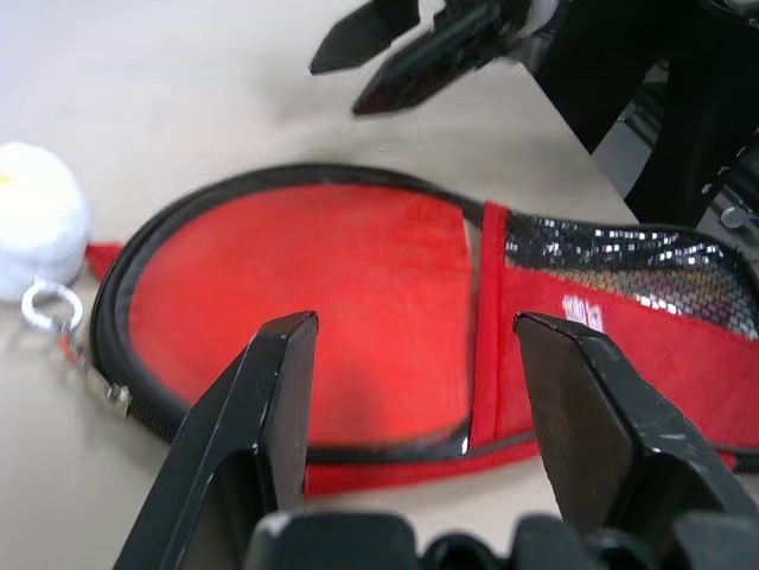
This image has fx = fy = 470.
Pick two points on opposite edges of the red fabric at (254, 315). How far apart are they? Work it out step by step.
Actual size ~ 13.8 cm
Opposite edges: (129, 315), (470, 315)
Size in pixels = 470 - 129 = 341 px
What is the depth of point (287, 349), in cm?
7.6
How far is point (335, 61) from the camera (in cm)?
25.9
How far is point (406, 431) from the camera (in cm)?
16.4
